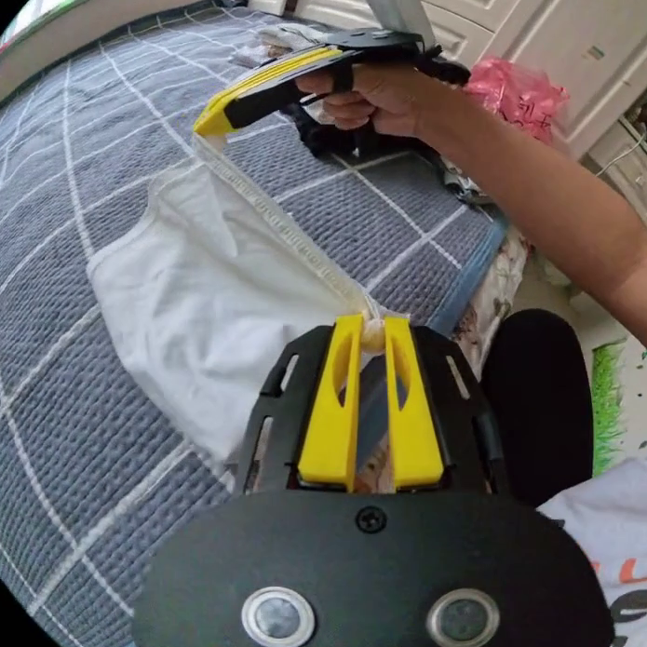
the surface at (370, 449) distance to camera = 19 cm
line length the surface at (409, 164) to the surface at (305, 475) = 46 cm
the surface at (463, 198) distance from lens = 35 cm
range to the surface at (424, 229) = 31 cm
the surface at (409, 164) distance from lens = 37 cm
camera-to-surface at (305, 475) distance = 6 cm
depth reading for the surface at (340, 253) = 27 cm
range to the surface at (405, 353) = 9 cm
